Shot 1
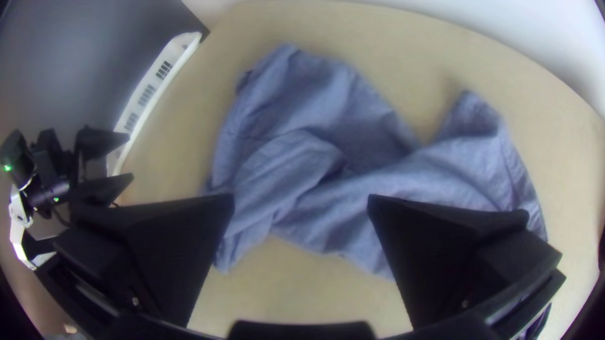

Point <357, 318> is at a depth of 0.16 metres.
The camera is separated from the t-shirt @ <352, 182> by 0.19 metres.
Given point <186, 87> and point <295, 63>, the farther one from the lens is point <186, 87>.
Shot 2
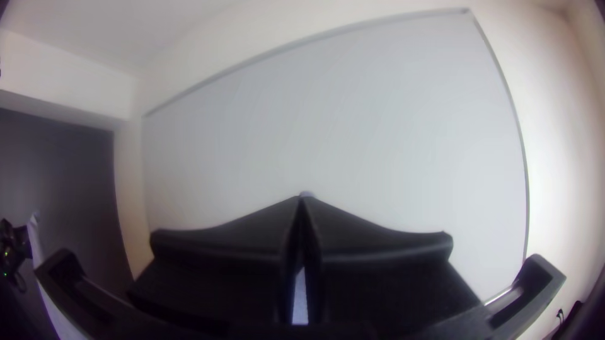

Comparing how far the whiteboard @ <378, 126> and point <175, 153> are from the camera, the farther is point <175, 153>.
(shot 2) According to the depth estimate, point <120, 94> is 1.13 metres from the camera.
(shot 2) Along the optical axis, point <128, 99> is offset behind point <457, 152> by 0.63 metres.
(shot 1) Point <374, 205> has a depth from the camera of 0.10 metres.
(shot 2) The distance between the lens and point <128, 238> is 1.13 metres.
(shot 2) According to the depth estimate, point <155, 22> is 0.86 metres from the camera.
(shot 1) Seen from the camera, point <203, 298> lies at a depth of 0.23 metres.
